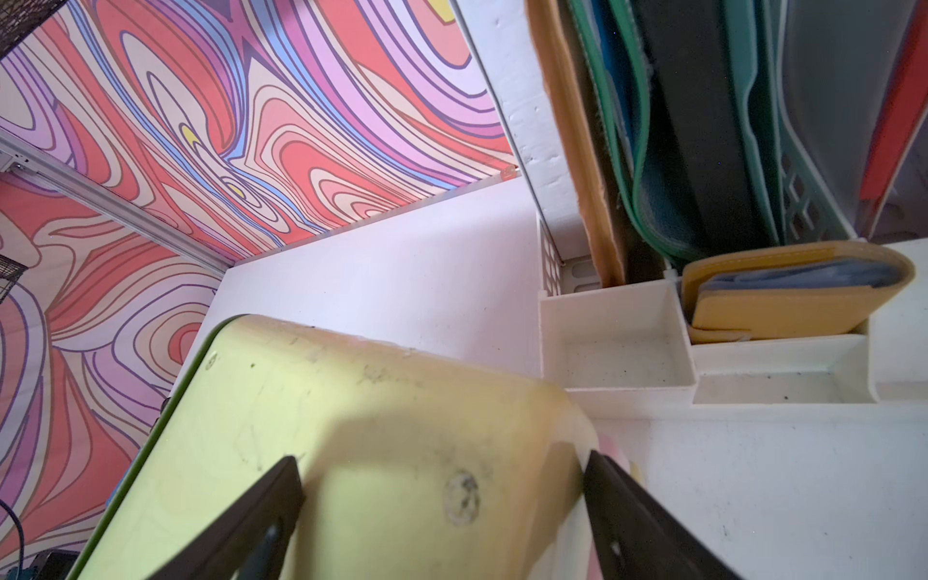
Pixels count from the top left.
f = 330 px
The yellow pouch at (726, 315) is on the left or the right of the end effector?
Easy: right.
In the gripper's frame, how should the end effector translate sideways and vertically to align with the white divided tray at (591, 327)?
It's 11.4 centimeters right and 5.5 centimeters down in the gripper's frame.
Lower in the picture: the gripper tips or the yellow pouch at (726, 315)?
The gripper tips are lower in the picture.
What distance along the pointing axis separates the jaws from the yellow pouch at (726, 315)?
9.2 centimeters forward.
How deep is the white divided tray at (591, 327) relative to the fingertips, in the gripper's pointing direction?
It's 16.1 centimeters.
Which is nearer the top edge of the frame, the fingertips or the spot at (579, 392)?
The spot at (579, 392) is nearer the top of the frame than the fingertips.
